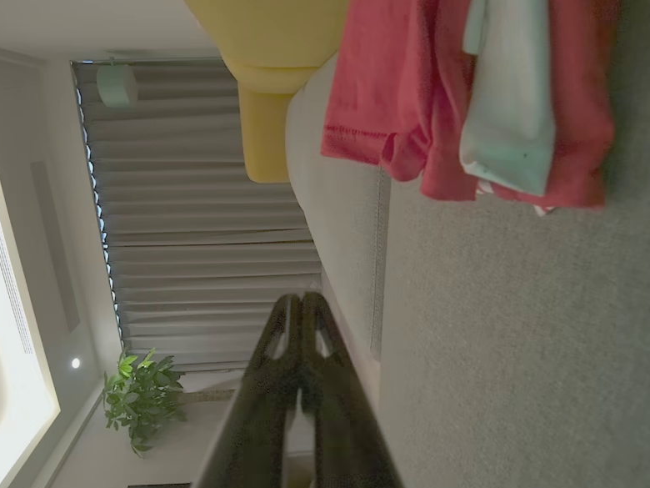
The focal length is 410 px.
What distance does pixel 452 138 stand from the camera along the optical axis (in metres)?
0.15

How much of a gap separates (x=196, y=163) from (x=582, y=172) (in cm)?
375.5

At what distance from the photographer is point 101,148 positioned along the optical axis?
348.7 cm

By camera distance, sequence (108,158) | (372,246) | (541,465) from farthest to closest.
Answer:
(108,158) → (372,246) → (541,465)

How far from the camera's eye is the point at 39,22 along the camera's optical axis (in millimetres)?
1998

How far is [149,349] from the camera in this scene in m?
4.07

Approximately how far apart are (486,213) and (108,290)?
425.1 cm

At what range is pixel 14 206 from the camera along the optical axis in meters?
2.90

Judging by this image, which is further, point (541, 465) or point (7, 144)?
point (7, 144)

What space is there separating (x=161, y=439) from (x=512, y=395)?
12.357 ft

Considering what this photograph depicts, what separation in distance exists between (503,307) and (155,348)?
441.3cm

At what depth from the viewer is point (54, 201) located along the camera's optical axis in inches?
135.30

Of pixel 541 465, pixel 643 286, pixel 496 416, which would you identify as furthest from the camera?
pixel 496 416

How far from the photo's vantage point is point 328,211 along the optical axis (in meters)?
0.85

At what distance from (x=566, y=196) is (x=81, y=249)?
4.26m

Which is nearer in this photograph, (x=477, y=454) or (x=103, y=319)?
(x=477, y=454)

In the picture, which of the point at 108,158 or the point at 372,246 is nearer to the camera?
the point at 372,246

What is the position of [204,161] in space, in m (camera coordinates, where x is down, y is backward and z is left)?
(-0.728, -3.617, 1.068)

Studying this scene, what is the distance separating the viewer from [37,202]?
318.6 cm

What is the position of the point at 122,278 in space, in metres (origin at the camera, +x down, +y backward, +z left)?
(0.327, -3.819, 1.953)

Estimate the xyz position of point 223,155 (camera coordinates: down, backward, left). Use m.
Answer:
(-0.777, -3.624, 0.897)

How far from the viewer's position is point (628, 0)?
0.13m

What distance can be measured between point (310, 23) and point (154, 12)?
148.8 centimetres
